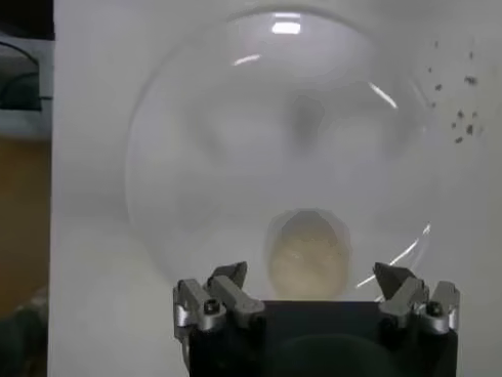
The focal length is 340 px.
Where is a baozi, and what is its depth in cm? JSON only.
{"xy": [309, 254], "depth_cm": 35.0}
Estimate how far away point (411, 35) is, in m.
0.37
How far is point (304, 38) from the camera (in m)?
0.34
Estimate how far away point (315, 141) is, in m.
0.36
